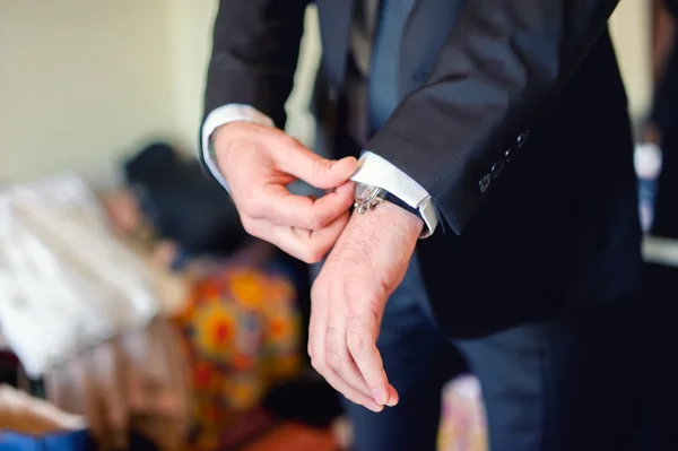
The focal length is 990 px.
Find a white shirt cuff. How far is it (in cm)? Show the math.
Location: (397, 187)
Endpoints: (361, 157), (437, 219)
Apparent size = sqrt((437 - 361)**2 + (219 - 157)**2) = 98 px
True size ~ 8.5 cm
Depth = focal length * true size / apparent size = 990 * 8.5 / 98 = 85.9 cm
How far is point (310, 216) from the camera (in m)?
0.877
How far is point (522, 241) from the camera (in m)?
1.019
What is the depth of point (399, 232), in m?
0.860
